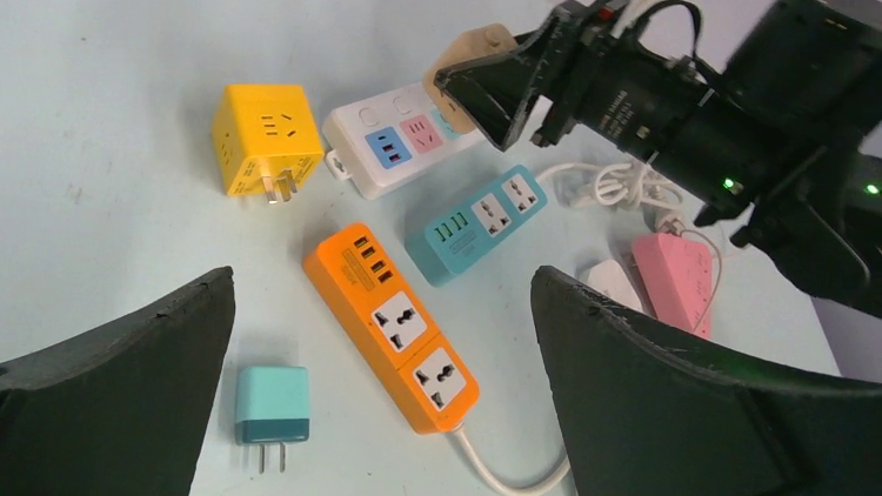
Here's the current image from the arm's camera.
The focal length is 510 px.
In the image, to move the yellow cube adapter @ (267,141) to the small teal plug @ (274,393), is the direction down or up? Answer in JSON.

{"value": "down"}

Imagine someone sliding the beige plug @ (488,40) over to the yellow cube adapter @ (267,141). Right or left, in the image? Answer in JSON.

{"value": "left"}

Measured against the small teal plug @ (274,393), does the beige plug @ (488,40) sit left or right in the frame? Answer in JSON.

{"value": "right"}

relative to the beige plug @ (488,40), is the orange power strip @ (351,269) down or up in the photo
Answer in JSON.

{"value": "down"}

Within the camera frame, is the teal power strip @ (478,223) situated up or down from the yellow cube adapter @ (267,141)? Answer in JSON.

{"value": "down"}

If the teal power strip @ (478,223) were picked up and set down at the yellow cube adapter @ (267,141), which way would it have moved across the image: left or right? Answer in JSON.

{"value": "left"}

which way to slide the orange power strip @ (351,269) so it lines up with the gripper, left or right in the photo? Answer in JSON.

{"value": "right"}

